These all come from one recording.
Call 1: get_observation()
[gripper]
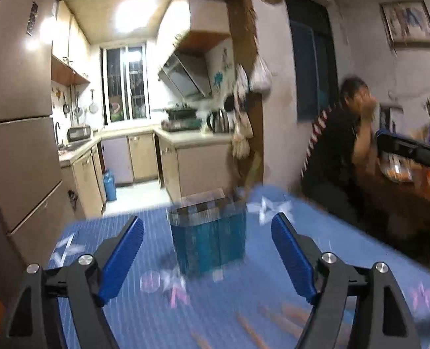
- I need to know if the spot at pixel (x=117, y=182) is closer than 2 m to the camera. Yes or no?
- no
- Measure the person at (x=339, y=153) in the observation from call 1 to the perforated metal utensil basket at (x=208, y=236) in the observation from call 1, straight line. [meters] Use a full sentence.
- The estimated distance from the perforated metal utensil basket at (x=208, y=236) in the observation from call 1 to the person at (x=339, y=153) in the observation from call 1 is 0.99 m.
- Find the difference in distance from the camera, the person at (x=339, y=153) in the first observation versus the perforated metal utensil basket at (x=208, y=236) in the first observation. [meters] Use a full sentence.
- The range offset of the person at (x=339, y=153) in the first observation beyond the perforated metal utensil basket at (x=208, y=236) in the first observation is 0.65 m.
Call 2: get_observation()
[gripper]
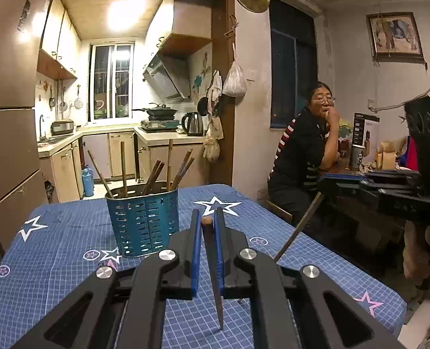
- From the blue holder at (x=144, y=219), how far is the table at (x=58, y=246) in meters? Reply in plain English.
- Straight-line distance, the blue holder at (x=144, y=219) to the table at (x=58, y=246): 0.26 m.
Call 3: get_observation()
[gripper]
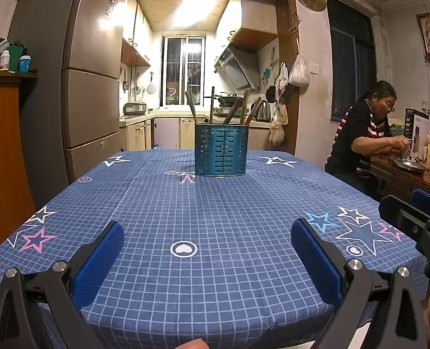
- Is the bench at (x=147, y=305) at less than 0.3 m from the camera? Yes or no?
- yes
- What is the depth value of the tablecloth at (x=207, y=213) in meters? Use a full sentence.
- In camera coordinates, the tablecloth at (x=207, y=213) has a depth of 0.36 m.
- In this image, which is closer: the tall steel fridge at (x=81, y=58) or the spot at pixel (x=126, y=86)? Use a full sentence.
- Between the tall steel fridge at (x=81, y=58) and the spot at pixel (x=126, y=86), the lens is nearest to the tall steel fridge at (x=81, y=58).
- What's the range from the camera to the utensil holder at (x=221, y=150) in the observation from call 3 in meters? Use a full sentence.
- The distance between the lens and the utensil holder at (x=221, y=150) in the observation from call 3 is 0.53 m.
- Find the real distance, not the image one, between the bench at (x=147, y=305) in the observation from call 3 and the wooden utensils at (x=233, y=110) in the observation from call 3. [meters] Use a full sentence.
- The distance from the bench at (x=147, y=305) in the observation from call 3 to the wooden utensils at (x=233, y=110) in the observation from call 3 is 0.45 m.
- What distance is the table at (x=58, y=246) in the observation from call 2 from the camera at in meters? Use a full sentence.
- The camera sees the table at (x=58, y=246) in the observation from call 2 at a depth of 0.36 m.
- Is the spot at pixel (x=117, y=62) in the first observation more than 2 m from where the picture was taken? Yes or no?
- yes
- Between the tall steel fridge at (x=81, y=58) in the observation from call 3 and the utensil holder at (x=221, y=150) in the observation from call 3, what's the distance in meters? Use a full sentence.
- The actual distance between the tall steel fridge at (x=81, y=58) in the observation from call 3 and the utensil holder at (x=221, y=150) in the observation from call 3 is close to 0.77 m.
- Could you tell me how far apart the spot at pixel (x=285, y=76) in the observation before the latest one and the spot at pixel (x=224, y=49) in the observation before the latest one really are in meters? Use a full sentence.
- The vector from the spot at pixel (x=285, y=76) in the observation before the latest one to the spot at pixel (x=224, y=49) in the observation before the latest one has a length of 0.67 m.
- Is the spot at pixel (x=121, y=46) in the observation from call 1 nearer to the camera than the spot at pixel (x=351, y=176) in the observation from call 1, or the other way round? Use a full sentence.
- Of the spot at pixel (x=351, y=176) in the observation from call 1 and the spot at pixel (x=121, y=46) in the observation from call 1, the one in front from the camera's view is the spot at pixel (x=351, y=176) in the observation from call 1.
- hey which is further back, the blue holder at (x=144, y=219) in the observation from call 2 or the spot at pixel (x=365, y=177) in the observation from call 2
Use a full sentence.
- Between the spot at pixel (x=365, y=177) in the observation from call 2 and the blue holder at (x=144, y=219) in the observation from call 2, the one that lies farther from the camera is the blue holder at (x=144, y=219) in the observation from call 2.
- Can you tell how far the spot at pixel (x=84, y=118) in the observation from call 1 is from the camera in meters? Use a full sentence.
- The camera is separated from the spot at pixel (x=84, y=118) in the observation from call 1 by 2.61 m.
